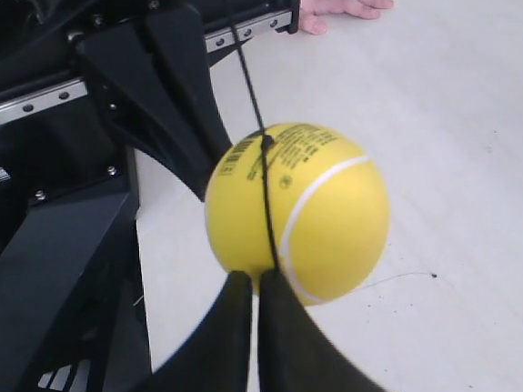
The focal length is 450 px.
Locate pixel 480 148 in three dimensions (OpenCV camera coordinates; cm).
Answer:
(18.6, -4.0, 38.4)

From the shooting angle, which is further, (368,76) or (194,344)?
(368,76)

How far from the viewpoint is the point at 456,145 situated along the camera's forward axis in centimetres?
39.2

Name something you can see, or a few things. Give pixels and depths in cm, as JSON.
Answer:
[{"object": "ball", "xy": [301, 211], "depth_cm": 10.9}]

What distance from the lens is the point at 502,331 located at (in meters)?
0.28

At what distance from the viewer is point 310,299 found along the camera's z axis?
117mm

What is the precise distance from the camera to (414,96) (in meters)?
0.45

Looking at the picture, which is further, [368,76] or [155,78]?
[368,76]

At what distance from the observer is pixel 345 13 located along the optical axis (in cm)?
59.6

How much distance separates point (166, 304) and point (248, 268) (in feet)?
0.80

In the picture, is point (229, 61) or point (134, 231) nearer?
point (134, 231)

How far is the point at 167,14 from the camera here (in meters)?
0.17

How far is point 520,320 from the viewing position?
281mm

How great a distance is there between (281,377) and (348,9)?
1.932ft

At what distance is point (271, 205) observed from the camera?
0.11 m

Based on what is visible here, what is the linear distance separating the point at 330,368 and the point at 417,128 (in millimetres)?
380

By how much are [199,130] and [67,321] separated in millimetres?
264

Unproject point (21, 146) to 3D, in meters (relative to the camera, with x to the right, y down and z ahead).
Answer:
(-0.199, -0.041, 0.374)
